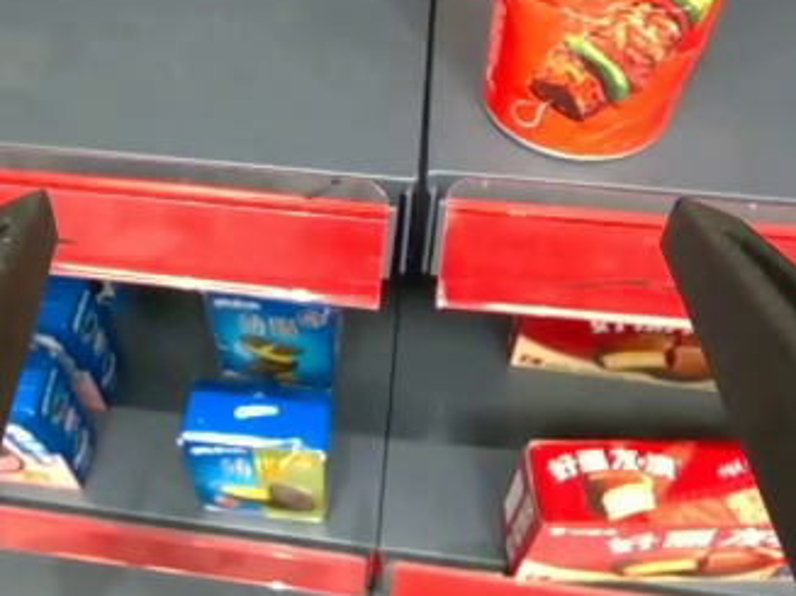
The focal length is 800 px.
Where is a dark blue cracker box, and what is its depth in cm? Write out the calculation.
Position in the image: (254, 426)
Endpoints: (180, 443), (326, 456)
Size in pixels = √((326 − 180)² + (456 − 443)²) = 147 px
True size ≈ 9.1 cm
Distance = focal length × true size ÷ size in pixels = 800 × 9.1 ÷ 147 = 49.5 cm
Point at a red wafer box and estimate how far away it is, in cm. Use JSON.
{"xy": [629, 509], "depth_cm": 48.6}
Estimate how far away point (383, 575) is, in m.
0.560
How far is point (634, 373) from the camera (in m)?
0.622
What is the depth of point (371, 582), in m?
0.570
